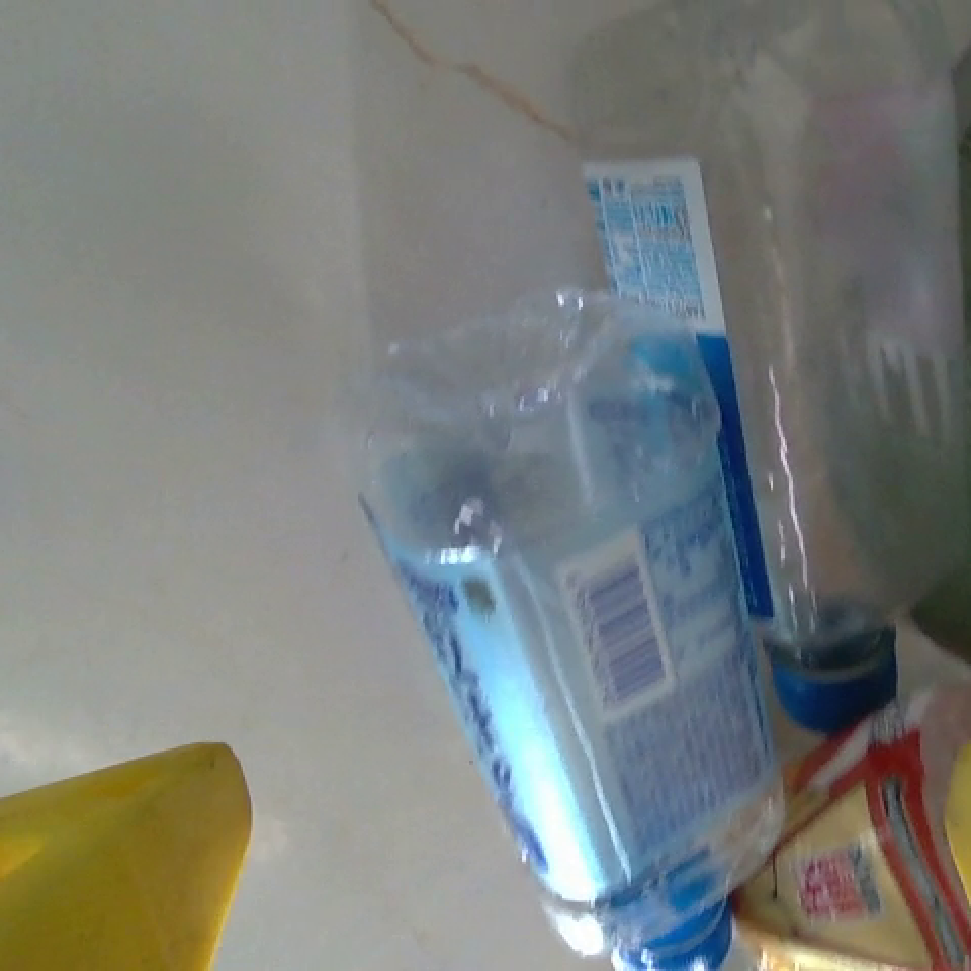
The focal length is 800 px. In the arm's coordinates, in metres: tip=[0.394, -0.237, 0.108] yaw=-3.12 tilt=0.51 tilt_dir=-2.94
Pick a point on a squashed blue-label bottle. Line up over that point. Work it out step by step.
Squashed blue-label bottle: at (579, 668)
Spot straight below the gripper: (490, 654)
Error right in the image ≈ 0.013 m
Error up in the image ≈ -0.005 m
Image right, in the arm's axes = (cos(yaw), sin(yaw)) = (cos(-3.12), sin(-3.12)) = (-1.000, -0.022)
Image up, in the arm's axes = (-sin(yaw), cos(yaw)) = (0.022, -1.000)
Move = error right × image right + error up × image up = 0.013 × (-1.000, -0.022) + (-0.005) × (0.022, -1.000) = (-0.013, 0.005) m
Goal = tip + move = (0.394, -0.237) + (-0.013, 0.005) = (0.381, -0.232) m
Distance to move = √((-0.013)² + 0.005²) = 0.014 m
Lined up before the move (within 0.02 m)? 0.014 < 0.02, so yes
